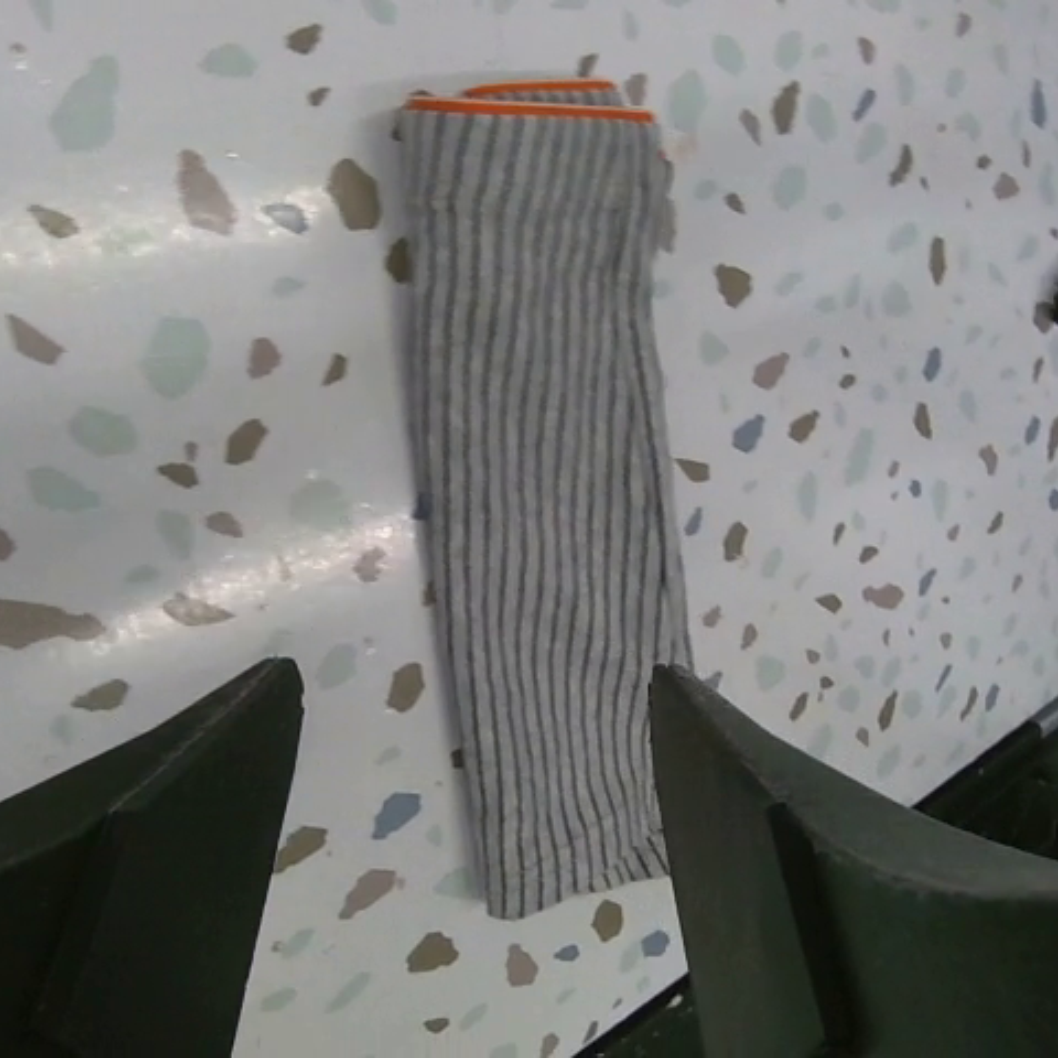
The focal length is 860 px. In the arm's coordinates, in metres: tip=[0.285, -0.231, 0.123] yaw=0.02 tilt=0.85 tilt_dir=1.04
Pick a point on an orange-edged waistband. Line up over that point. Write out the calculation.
Orange-edged waistband: at (503, 109)
Going straight down, the gripper lands at: (282, 571)
Error right in the picture ≈ 0.057 m
Error up in the picture ≈ 0.127 m
Picture right, in the arm's axes = (cos(yaw), sin(yaw)) = (cos(0.02), sin(0.02)) = (1.000, 0.020)
Picture up, in the arm's axes = (-sin(yaw), cos(yaw)) = (-0.020, 1.000)
Move = error right × picture right + error up × picture up = 0.057 × (1.000, 0.020) + 0.127 × (-0.020, 1.000) = (0.054, 0.128) m
Goal = tip + move = (0.285, -0.231) + (0.054, 0.128) = (0.339, -0.103) m
Length of the move = √(0.054² + 0.128²) = 0.139 m
Lined up to begin with (within 0.02 m)? 0.139 ≥ 0.02, so no
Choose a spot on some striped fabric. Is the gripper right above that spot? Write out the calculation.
Striped fabric: at (534, 210)
Going straight down, the gripper lands at: (282, 571)
Error right in the picture ≈ 0.076 m
Error up in the picture ≈ 0.105 m
Picture right, in the arm's axes = (cos(yaw), sin(yaw)) = (cos(0.02), sin(0.02)) = (1.000, 0.020)
Picture up, in the arm's axes = (-sin(yaw), cos(yaw)) = (-0.020, 1.000)
Move = error right × picture right + error up × picture up = 0.076 × (1.000, 0.020) + 0.105 × (-0.020, 1.000) = (0.074, 0.107) m
Goal = tip + move = (0.285, -0.231) + (0.074, 0.107) = (0.359, -0.124) m
Length of the move = √(0.074² + 0.107²) = 0.130 m
Lined up (within 0.02 m)? 0.130 ≥ 0.02, so no
